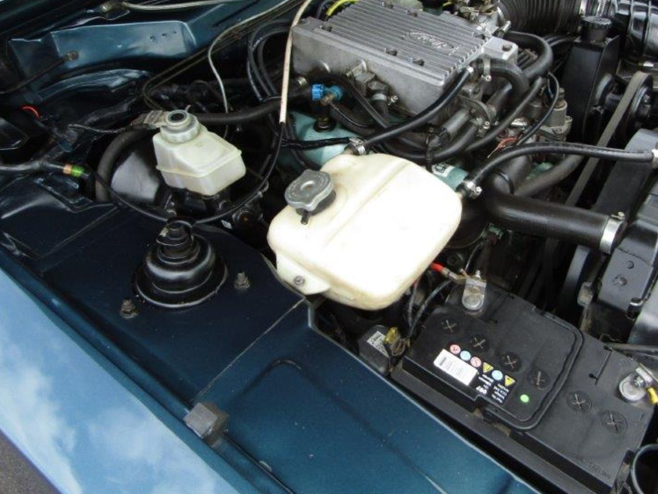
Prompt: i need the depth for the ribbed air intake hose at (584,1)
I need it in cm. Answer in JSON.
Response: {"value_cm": 147.6}

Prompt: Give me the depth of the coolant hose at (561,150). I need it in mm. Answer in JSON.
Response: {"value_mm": 1212}

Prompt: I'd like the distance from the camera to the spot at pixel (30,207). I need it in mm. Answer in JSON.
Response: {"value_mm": 1165}

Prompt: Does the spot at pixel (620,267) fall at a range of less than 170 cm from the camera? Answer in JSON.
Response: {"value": true}

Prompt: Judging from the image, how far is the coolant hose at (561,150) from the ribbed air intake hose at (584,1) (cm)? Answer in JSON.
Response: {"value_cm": 37.1}

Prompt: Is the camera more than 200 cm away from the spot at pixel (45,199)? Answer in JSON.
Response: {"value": false}

